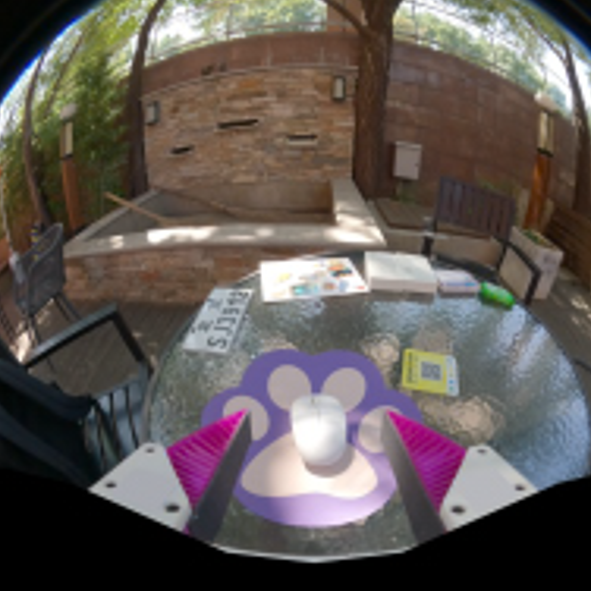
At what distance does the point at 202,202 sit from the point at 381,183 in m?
2.268

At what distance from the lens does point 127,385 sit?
28.12 inches

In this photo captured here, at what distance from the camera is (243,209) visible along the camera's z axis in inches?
129.92

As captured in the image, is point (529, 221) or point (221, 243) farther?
point (529, 221)

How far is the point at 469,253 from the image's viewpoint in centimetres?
219.8

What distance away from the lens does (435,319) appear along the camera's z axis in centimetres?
47.5

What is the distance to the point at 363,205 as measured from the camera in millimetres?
1993

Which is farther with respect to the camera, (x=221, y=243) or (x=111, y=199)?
(x=111, y=199)

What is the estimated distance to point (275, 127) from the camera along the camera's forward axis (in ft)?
8.874

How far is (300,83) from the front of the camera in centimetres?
235.4

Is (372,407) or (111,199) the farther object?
(111,199)

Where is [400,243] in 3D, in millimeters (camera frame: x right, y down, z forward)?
(898, -459, 2225)

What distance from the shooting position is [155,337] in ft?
5.008

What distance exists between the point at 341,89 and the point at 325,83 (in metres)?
0.203

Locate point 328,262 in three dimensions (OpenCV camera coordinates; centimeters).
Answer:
(7.8, -8.0, 65.6)

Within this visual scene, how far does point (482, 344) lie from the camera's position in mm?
414

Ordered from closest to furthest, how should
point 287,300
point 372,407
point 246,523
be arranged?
point 246,523 < point 372,407 < point 287,300

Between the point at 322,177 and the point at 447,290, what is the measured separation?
111.42 inches

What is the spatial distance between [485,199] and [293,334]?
4.648 ft

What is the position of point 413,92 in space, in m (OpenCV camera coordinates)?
(1.373, -2.547, 2.431)

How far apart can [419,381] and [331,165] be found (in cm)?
304.7

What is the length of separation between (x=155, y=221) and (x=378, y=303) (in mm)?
3219

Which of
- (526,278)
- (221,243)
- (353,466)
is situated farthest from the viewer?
(526,278)
